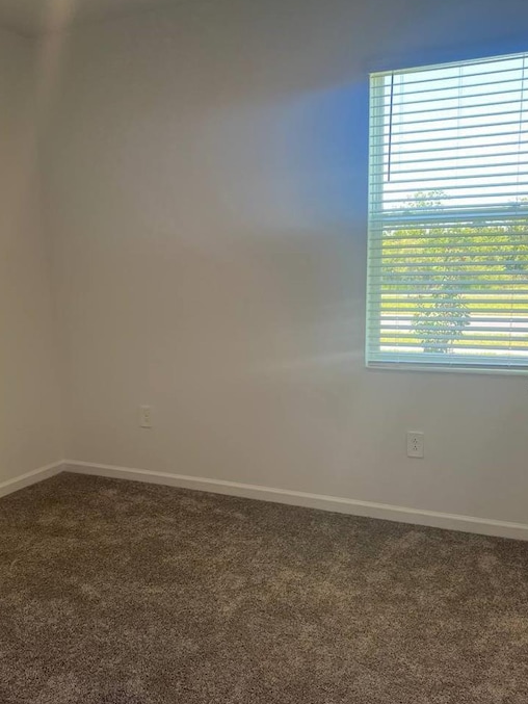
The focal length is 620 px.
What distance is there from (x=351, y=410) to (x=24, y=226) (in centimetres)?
222

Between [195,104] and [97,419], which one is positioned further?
[97,419]

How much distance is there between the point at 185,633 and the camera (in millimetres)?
2222

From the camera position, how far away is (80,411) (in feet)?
13.1

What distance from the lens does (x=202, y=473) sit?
3.66m

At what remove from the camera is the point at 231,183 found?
10.9 ft

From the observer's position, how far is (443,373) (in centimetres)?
298

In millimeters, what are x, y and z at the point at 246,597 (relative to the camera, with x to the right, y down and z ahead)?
(-69, 989, 2457)

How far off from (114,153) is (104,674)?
8.98 ft

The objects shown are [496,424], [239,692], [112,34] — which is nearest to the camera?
[239,692]

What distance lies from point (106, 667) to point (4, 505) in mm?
1721

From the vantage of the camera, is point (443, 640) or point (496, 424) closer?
point (443, 640)

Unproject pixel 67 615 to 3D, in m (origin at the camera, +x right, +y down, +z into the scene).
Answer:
(-0.76, 1.02, 2.36)

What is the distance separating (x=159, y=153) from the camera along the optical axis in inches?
137

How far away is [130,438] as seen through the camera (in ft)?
12.6

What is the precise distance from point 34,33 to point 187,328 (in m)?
1.90

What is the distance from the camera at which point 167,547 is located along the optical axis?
2904 millimetres

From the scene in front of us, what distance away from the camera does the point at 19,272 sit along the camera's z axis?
3.73 m

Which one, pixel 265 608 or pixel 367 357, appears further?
pixel 367 357

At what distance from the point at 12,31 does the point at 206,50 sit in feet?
3.87

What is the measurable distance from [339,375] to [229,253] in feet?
2.91

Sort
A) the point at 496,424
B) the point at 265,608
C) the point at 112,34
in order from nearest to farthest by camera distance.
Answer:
the point at 265,608 < the point at 496,424 < the point at 112,34

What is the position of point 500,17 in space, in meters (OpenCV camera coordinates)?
(1.00, -1.41, 2.71)
